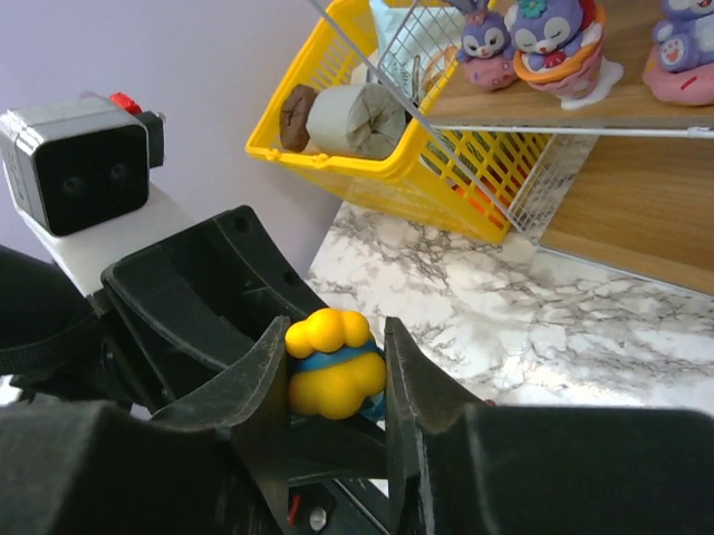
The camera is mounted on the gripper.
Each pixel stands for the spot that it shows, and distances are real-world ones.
Q1. distance from pixel <346, 383> to pixel <180, 260>?
A1. about 10.0cm

Q2. Estimate the camera's range to pixel <180, 260>.
A2. about 17.8cm

Q3. Depth reading at pixel <694, 318>?
A3. about 39.9cm

Q4. From the camera, how far is pixel <478, 135>?
A4. about 50.4cm

Q5. Please report the distance between the lens and pixel <423, 270>.
A5. about 67.7cm

Q6. How far back from the lens is pixel <346, 383>?
A6. about 11.4cm

Q7. How far does the camera sit from pixel <578, 230>?
A7. about 50.5cm

Q8. Pixel <578, 230> from pixel <694, 318>, distance?
A8. about 15.0cm

